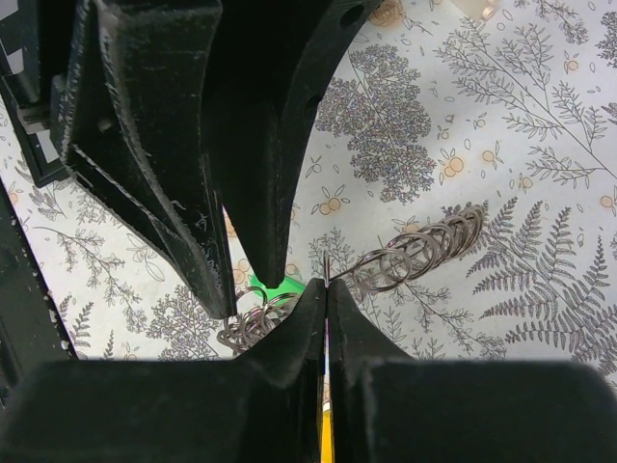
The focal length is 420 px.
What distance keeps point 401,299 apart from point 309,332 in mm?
215

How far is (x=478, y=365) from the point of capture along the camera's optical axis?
0.107 feet

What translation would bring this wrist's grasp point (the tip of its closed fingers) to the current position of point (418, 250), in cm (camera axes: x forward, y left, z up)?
(15.1, -7.4, 0.6)

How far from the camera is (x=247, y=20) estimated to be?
0.119 meters

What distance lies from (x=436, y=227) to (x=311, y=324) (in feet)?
0.734

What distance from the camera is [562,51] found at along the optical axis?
309mm

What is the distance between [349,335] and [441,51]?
0.301m

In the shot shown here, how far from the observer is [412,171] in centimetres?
31.2

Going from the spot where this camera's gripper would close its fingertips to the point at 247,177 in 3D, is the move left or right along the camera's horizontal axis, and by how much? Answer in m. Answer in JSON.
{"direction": "left", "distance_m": 0.029}

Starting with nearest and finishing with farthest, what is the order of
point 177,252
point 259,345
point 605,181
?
point 259,345 < point 177,252 < point 605,181

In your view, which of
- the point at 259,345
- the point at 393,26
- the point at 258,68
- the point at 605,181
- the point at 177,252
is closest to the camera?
the point at 259,345

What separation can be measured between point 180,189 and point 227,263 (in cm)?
3.6

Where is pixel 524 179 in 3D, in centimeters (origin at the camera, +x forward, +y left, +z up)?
(29.7, -15.9, 3.8)

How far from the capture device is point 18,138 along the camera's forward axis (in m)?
0.343

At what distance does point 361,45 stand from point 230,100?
23.2cm

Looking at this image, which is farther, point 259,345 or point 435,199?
point 435,199

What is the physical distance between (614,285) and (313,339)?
0.922 ft

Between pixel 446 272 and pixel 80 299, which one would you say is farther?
pixel 80 299

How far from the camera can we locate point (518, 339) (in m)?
0.280

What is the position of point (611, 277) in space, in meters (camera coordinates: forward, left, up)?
(0.277, -0.211, -0.032)

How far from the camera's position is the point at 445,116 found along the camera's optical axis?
1.032 ft

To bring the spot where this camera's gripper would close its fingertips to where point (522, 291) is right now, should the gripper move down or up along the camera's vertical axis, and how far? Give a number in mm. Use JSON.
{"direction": "down", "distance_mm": 22}

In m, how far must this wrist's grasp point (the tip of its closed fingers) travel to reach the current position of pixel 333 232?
0.166

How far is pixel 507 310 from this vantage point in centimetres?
28.4

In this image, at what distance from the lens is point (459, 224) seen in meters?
0.299

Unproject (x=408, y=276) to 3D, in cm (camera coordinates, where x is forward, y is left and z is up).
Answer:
(29.8, -7.2, -3.2)

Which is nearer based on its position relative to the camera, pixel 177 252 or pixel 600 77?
pixel 177 252
